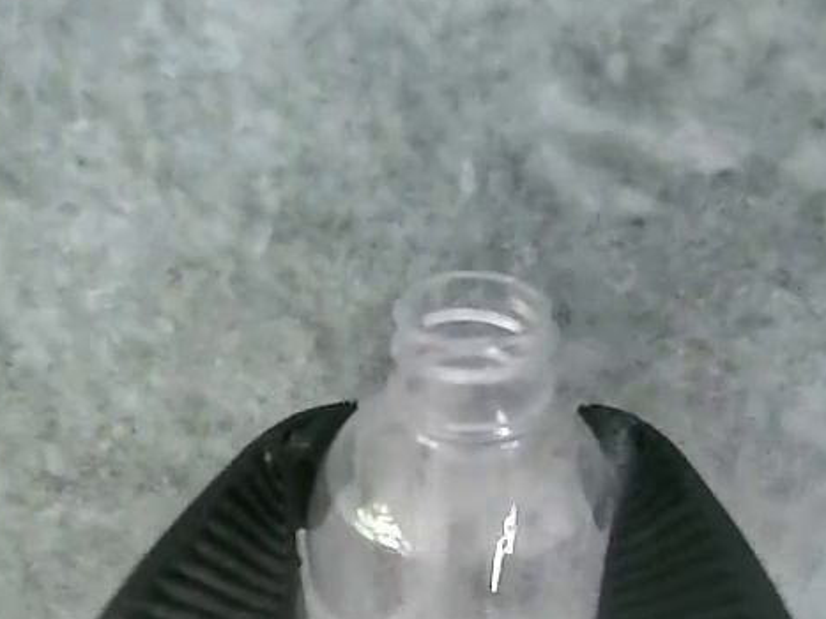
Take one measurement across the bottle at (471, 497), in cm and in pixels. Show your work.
Physical size ≈ 4.2 cm
Edge pixels: (312, 497), (612, 497)
Apparent size = 612 − 312 = 300 px
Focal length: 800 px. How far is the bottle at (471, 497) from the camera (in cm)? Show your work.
Distance = focal length × physical size ÷ apparent size = 800 × 4.2 ÷ 300 = 11.2 cm
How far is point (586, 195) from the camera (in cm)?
11.8
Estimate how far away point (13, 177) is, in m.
0.120
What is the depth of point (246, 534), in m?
0.096
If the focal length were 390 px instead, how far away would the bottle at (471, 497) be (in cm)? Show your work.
Distance = focal length × physical size ÷ apparent size = 390 × 4.2 ÷ 300 = 5.5 cm
